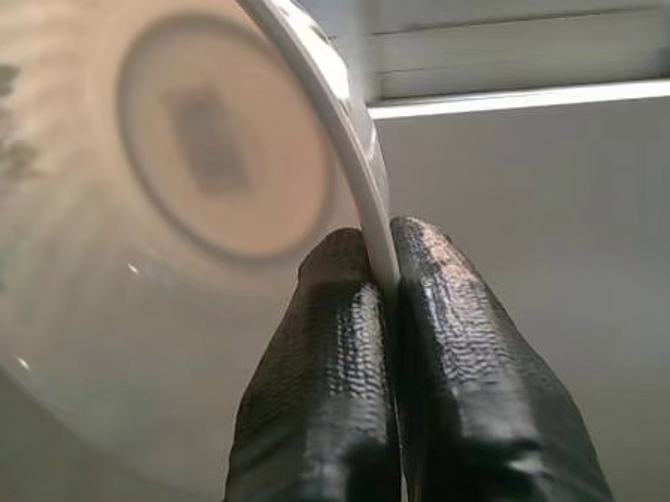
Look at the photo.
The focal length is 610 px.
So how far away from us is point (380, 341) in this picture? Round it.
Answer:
around 0.07 meters
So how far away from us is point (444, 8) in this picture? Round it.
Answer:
around 0.34 meters
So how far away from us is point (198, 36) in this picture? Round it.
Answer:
around 0.14 meters
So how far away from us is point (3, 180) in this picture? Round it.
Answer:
around 0.15 meters
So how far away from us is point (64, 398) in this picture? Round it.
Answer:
around 0.15 meters
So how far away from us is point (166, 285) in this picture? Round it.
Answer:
around 0.17 meters
